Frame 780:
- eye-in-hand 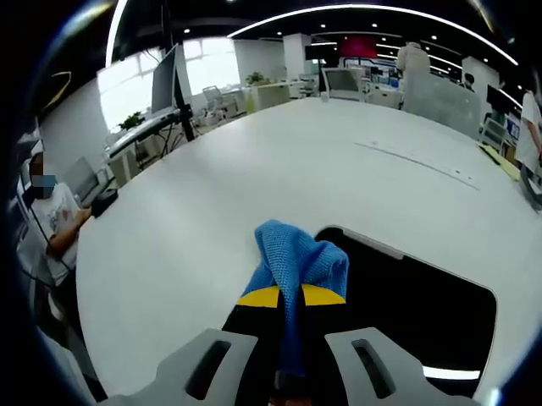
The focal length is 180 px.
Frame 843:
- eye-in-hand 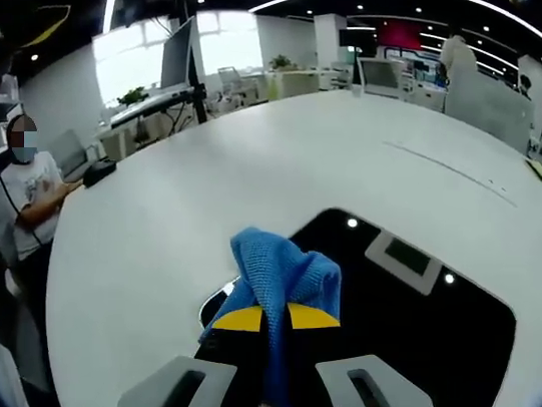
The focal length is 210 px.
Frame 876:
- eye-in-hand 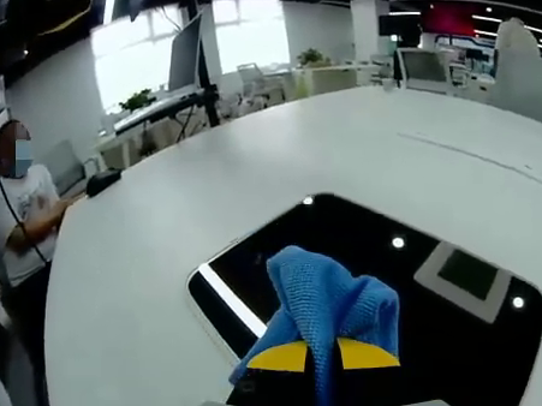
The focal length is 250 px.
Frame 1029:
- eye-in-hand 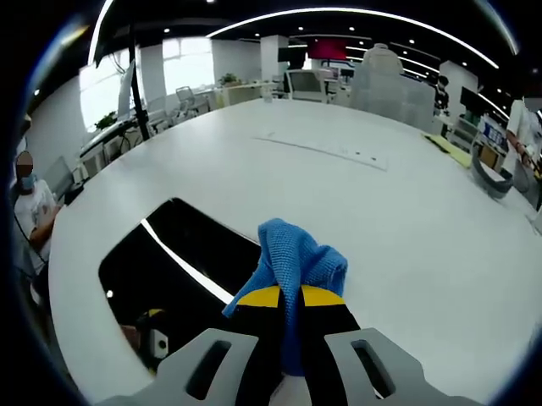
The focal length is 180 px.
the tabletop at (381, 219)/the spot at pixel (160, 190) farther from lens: spot at pixel (160, 190)
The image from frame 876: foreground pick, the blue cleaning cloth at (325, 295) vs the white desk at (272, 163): blue cleaning cloth
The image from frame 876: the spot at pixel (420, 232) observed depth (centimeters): 17
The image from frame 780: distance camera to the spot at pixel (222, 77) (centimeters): 381
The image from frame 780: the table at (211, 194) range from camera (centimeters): 24
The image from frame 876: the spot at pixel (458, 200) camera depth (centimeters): 20
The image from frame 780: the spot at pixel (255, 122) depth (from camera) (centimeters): 52
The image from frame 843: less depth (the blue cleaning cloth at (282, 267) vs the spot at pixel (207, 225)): blue cleaning cloth at (282, 267)
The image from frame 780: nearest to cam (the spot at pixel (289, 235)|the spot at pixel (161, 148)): spot at pixel (289, 235)
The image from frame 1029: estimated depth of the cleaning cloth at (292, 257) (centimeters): 11
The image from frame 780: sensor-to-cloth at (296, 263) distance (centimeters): 11
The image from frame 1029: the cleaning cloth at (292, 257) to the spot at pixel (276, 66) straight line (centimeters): 606
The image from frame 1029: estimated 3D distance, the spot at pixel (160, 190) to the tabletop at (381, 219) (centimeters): 32
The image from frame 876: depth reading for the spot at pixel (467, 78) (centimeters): 164
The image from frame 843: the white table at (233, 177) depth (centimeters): 28
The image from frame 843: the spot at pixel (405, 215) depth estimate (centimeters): 19
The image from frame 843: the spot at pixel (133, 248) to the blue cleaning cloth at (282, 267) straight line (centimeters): 17
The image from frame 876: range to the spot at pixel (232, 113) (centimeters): 446
